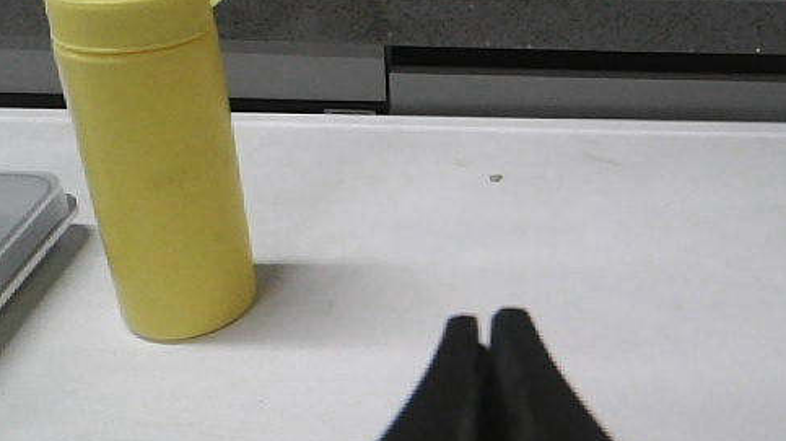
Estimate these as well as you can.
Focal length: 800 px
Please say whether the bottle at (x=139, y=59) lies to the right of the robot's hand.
nope

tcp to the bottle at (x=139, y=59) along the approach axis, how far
8.1 in more.

